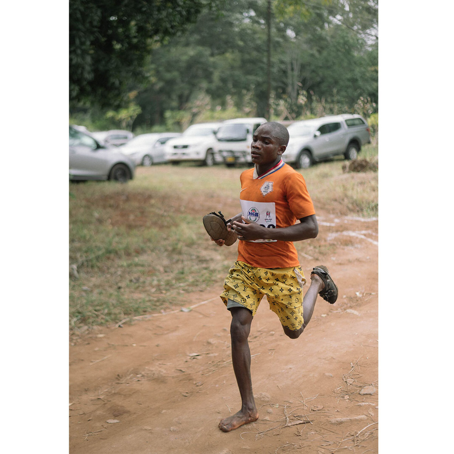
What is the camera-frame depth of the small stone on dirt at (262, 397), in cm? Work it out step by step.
Opposite edges: (255, 394), (270, 399)
True size parallel to the image plane ~ 9.5 cm
Size in the image = sqrt((270 - 255)**2 + (399 - 394)**2) = 16 px
Focal length ~ 500 px
Distance = focal length * true size / size in the image = 500 * 9.5 / 16 = 296.9 cm
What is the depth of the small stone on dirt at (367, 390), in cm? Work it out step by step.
Opposite edges: (359, 391), (376, 391)
True size parallel to the image plane ~ 9.9 cm
Size in the image = 376 - 359 = 17 px
Distance = focal length * true size / size in the image = 500 * 9.9 / 17 = 291.2 cm
